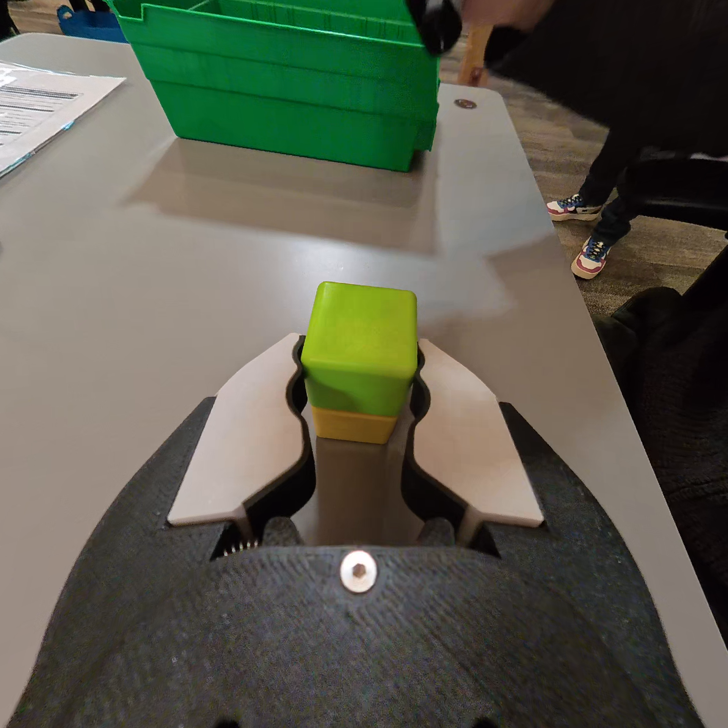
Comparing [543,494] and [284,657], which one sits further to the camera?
[543,494]

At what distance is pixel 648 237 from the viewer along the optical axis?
1.55 metres

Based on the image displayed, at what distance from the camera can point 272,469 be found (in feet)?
0.23

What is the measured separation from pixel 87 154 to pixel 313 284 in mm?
297

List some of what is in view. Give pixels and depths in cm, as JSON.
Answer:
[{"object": "counter", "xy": [197, 256], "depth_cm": 24.7}, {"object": "yellow block", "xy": [353, 428], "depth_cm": 15.3}, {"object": "green block", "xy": [360, 348], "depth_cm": 10.9}]

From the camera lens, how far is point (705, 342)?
238 millimetres

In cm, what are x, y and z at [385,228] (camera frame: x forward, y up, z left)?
(28.5, 12.7, -2.0)

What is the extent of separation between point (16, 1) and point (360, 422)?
5.32m

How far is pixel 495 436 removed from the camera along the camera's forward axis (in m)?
0.08

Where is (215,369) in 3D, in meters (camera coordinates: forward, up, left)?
(0.195, -0.003, 0.095)

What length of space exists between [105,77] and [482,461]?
2.140 feet

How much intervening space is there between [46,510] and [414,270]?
27.0 cm

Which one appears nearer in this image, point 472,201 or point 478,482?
point 478,482

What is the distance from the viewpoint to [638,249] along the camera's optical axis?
1.50 meters

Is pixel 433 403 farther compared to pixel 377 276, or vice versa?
pixel 377 276

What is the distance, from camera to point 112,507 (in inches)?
2.49

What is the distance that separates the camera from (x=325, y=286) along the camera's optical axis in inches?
4.87

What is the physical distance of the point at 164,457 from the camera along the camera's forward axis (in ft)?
0.24
